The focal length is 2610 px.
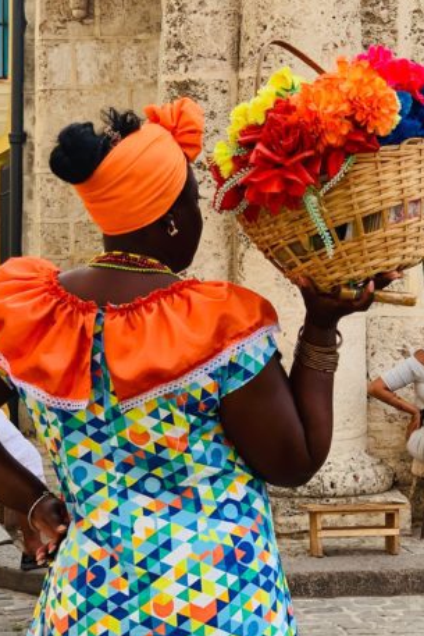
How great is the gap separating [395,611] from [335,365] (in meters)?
6.66

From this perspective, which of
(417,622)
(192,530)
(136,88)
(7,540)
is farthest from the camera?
(136,88)

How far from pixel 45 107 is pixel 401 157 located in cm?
1250

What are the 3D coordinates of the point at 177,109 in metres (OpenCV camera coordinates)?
(-0.06, -0.38, 4.69)

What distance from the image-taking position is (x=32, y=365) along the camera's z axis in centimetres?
450

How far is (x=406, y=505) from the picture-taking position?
12.7 meters

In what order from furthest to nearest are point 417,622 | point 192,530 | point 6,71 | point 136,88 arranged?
point 6,71, point 136,88, point 417,622, point 192,530

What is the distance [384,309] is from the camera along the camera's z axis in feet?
44.0

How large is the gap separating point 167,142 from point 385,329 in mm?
8800

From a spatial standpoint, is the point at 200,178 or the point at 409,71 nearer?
the point at 409,71

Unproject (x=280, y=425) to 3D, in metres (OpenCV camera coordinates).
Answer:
(0.11, 0.18, 4.40)

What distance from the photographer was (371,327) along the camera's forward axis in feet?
43.7

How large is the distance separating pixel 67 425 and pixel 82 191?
0.41m

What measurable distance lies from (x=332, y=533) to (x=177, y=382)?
7624 millimetres

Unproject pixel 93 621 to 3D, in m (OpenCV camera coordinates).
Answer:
(-0.20, 0.51, 4.44)

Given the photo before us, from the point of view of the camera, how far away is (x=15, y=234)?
1869 centimetres

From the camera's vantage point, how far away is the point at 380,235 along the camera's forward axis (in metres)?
4.73

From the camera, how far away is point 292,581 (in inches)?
451

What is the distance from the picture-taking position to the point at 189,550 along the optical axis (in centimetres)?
437

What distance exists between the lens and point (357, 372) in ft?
42.4

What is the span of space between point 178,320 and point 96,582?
0.47 meters

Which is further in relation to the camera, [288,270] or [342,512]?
[342,512]

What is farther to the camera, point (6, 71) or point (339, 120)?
point (6, 71)
